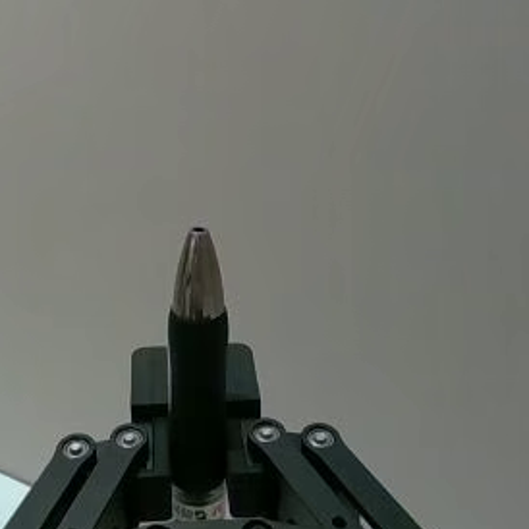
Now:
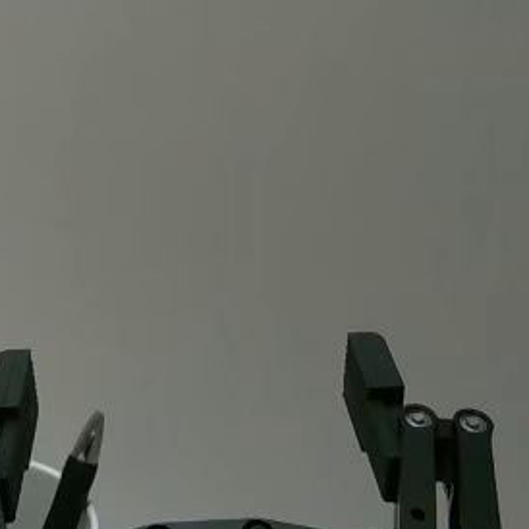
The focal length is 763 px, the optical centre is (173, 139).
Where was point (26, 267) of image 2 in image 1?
[322, 356]
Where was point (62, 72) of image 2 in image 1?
[343, 143]
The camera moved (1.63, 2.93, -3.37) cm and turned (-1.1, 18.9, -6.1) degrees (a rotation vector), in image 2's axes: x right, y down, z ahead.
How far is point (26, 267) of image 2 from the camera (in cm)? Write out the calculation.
Same point in image 1: (322, 356)
Lens distortion: small
With the camera's turn undone = (322, 356) rotated by (1.1, -18.9, 6.1) degrees = (45, 340)
Disparity in y = 340 - 267 = 73 px
Pixels from centre = 340 - 139 = 201 px
Depth = (focal length * move down - pixels from centre * move ahead) / disparity = (763 * 2.93 - 201 * (-3.37)) / 73 = (2235.59 - (-677.37)) / 73 = 2912.96 / 73 = 39.9 cm
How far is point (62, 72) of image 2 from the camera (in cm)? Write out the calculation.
Same point in image 1: (343, 143)
Lens distortion: small
With the camera's turn undone = (343, 143) rotated by (1.1, -18.9, 6.1) degrees = (88, 133)
Disparity in y = 133 - 72 = 61 px
Pixels from centre = 133 - 139 = -6 px
Depth = (focal length * move down - pixels from centre * move ahead) / disparity = (763 * 2.93 - (-6) * (-3.37)) / 61 = (2235.59 - 20.22) / 61 = 2215.37 / 61 = 36.3 cm
